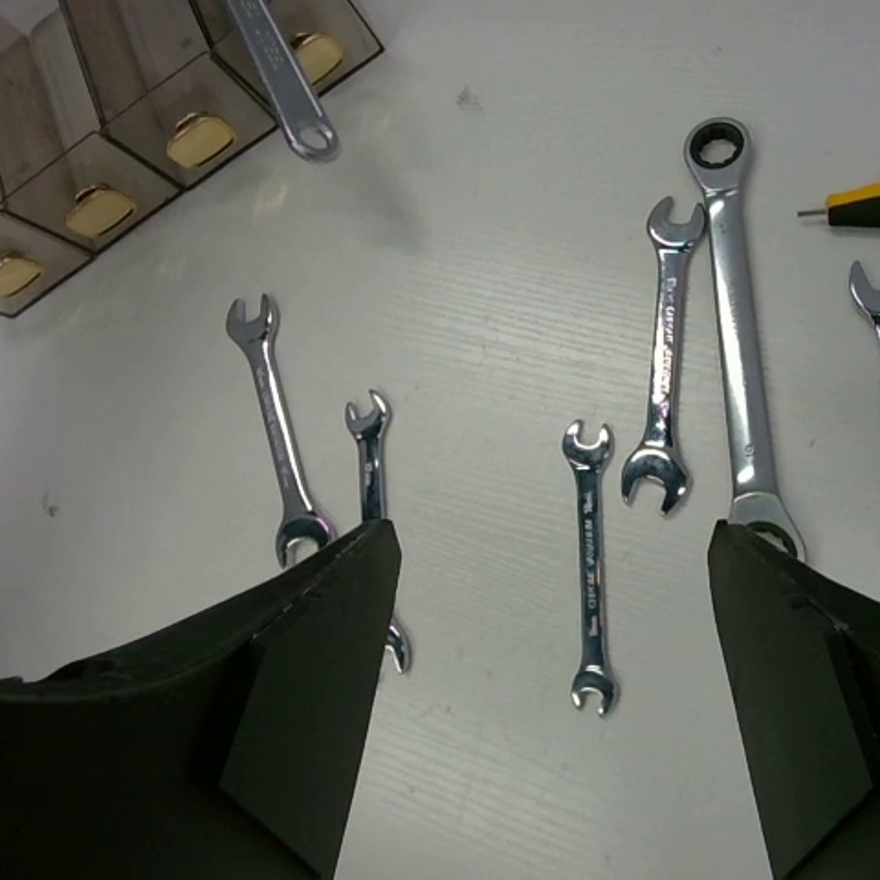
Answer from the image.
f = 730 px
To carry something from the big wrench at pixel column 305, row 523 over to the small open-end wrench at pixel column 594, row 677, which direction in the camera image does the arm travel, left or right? Right.
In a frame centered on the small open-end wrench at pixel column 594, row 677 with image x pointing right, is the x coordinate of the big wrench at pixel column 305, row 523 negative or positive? Negative.
